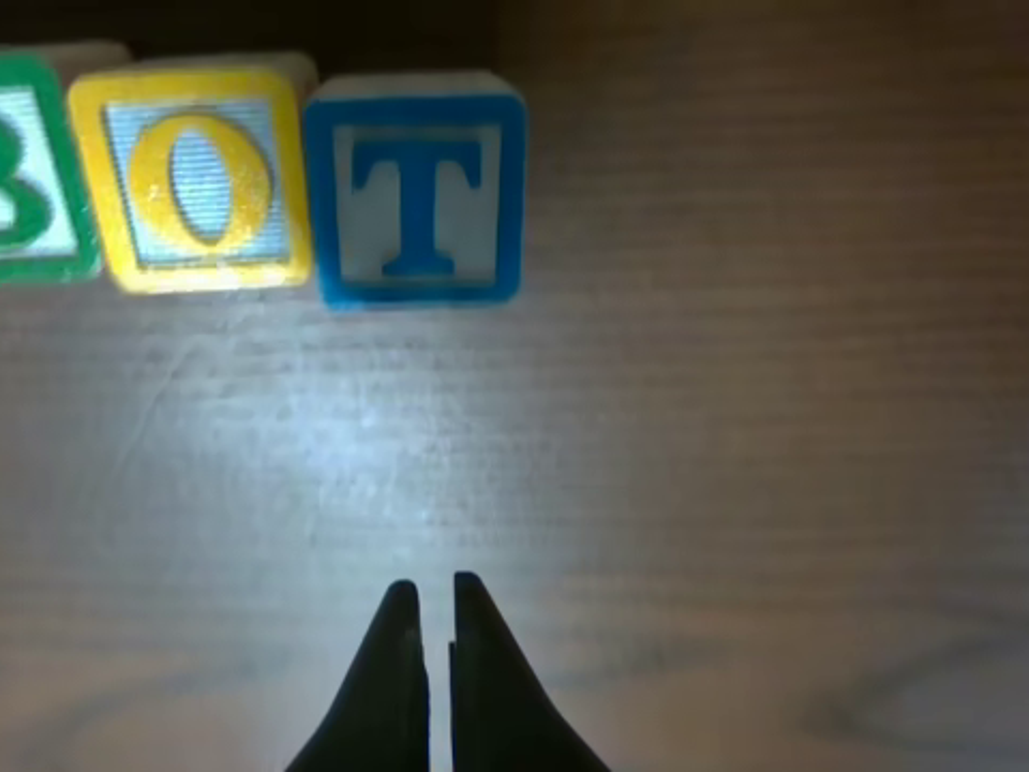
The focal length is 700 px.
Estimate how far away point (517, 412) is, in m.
0.149
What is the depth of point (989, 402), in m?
0.150
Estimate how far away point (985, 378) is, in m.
0.147
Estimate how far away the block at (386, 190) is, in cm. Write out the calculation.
Real size ≈ 2.9 cm
Edge pixels: (311, 193), (523, 186)
Apparent size = sqrt((523 - 311)^2 + (193 - 186)^2) = 212 px
Depth = focal length * real size / apparent size = 700 * 2.9 / 212 = 9.6 cm
